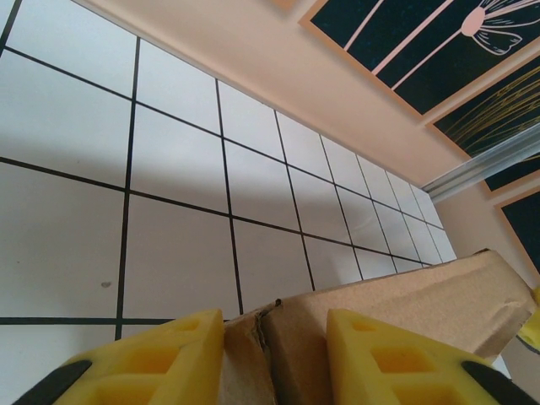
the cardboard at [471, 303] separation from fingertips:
0.141 m
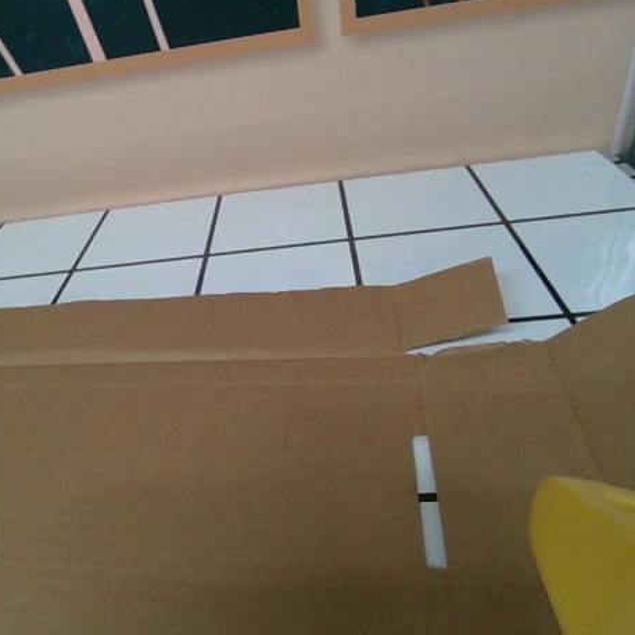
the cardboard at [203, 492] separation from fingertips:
0.140 m
